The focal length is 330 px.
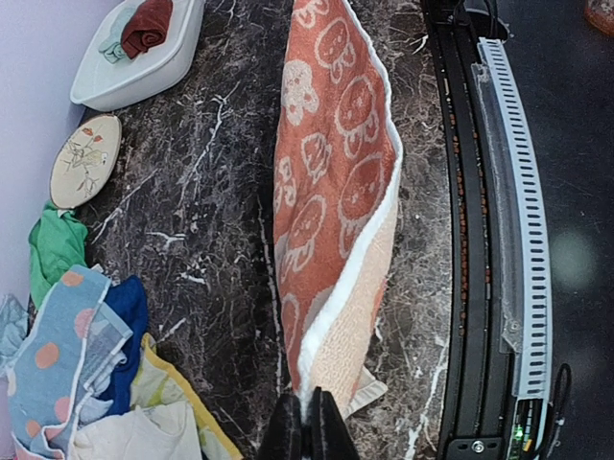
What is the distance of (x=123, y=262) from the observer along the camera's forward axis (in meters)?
0.446

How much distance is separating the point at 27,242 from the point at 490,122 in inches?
32.84

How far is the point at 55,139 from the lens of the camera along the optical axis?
1.825 feet

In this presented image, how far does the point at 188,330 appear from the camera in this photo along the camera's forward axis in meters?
0.391

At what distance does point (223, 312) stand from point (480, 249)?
0.315 metres

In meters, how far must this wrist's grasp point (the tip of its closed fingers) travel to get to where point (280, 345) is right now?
0.281

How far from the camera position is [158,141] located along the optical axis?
1.647 feet

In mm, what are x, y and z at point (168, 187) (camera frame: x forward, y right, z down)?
(466, -196, -66)

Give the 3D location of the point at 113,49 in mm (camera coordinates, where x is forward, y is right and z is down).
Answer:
(583, -418, -410)

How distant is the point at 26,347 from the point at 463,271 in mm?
613

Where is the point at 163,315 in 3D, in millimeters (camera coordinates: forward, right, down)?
(405, -181, 113)

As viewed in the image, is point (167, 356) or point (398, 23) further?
point (398, 23)

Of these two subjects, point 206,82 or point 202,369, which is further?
point 206,82

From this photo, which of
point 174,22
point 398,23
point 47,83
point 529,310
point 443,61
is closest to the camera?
point 529,310

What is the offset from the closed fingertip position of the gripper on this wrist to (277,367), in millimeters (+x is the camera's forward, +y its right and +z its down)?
(262, -27, 102)

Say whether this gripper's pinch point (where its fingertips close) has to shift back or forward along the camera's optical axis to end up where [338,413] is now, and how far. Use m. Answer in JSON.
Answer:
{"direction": "back", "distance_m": 0.017}

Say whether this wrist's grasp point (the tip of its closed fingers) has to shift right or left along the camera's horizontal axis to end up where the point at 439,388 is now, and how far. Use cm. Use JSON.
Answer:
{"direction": "right", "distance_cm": 15.0}

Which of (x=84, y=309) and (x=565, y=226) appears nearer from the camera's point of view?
(x=565, y=226)

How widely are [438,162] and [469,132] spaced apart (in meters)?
0.067

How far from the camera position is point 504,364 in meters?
0.293

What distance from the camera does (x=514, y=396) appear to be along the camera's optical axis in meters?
0.278

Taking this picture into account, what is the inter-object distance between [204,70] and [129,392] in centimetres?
53.3

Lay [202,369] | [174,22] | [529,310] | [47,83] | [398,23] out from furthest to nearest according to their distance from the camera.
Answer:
[174,22] > [47,83] > [398,23] > [202,369] > [529,310]

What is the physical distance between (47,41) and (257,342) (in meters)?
0.742

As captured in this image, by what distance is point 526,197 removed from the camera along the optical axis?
33.8cm

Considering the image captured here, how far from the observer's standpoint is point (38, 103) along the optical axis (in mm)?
500

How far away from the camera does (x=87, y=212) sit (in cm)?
49.7
